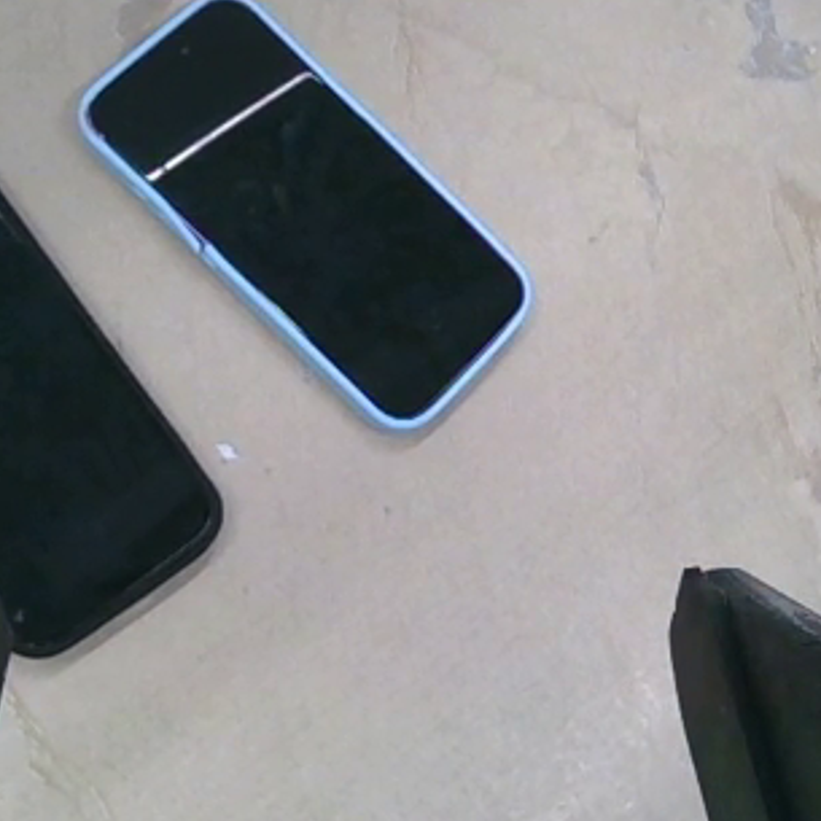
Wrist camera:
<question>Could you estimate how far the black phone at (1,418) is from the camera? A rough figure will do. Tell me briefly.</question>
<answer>About 13 inches from the camera.</answer>
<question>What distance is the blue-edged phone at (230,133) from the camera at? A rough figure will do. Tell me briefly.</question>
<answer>Somewhere near 15 inches.</answer>
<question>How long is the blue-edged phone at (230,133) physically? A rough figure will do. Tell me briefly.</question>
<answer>around 6 inches</answer>
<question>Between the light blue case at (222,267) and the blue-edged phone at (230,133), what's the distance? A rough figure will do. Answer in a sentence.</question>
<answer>My estimate is 2 inches.</answer>
